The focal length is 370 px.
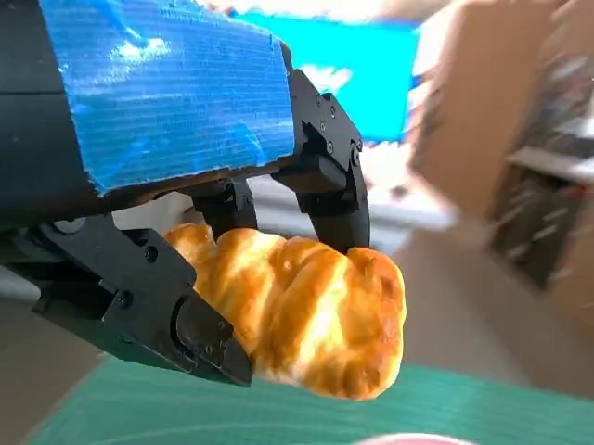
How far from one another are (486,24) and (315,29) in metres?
2.317

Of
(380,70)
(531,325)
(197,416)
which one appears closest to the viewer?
(197,416)

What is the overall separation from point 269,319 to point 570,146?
292.5 cm

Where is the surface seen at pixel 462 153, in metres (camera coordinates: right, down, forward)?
(1.382, -0.591, 3.002)

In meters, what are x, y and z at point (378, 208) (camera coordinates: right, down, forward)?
(0.233, -0.047, 1.034)

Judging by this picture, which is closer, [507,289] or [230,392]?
[230,392]

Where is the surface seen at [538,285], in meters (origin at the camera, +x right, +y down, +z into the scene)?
(1.429, 0.356, 2.122)

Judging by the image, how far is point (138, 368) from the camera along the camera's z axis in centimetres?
36.0

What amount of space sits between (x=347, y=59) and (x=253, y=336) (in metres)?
1.149

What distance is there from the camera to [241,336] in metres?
0.118

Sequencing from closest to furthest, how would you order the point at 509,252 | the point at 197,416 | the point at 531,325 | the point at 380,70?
the point at 197,416 < the point at 380,70 < the point at 531,325 < the point at 509,252

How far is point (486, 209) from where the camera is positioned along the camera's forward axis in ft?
9.636

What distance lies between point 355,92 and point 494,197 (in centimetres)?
224.8

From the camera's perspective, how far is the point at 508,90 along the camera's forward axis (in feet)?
8.922

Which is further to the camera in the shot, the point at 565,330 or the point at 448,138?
the point at 448,138

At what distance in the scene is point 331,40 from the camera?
111.4 cm

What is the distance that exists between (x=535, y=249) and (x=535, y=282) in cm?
20.6

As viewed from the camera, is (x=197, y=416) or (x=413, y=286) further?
(x=413, y=286)

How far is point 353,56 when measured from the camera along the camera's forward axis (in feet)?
3.647

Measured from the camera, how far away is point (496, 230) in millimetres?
2735

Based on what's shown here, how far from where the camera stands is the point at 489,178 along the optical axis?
2.906 metres

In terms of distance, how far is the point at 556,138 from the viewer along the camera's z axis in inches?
98.10

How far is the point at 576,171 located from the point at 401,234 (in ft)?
5.432
